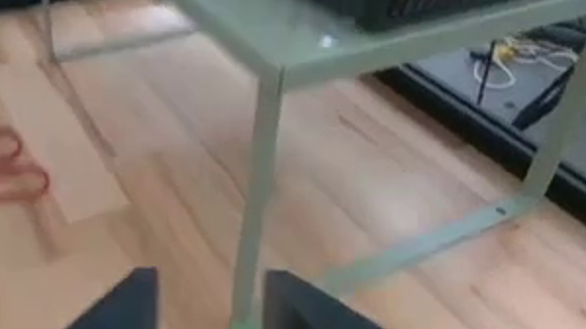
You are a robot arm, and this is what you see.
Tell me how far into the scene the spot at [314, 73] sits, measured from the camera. That's 25.4 centimetres.
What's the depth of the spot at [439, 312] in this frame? About 36.5 centimetres from the camera.
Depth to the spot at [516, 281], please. 39.5 centimetres or so.
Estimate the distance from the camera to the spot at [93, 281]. Estimated at 33.8 centimetres.
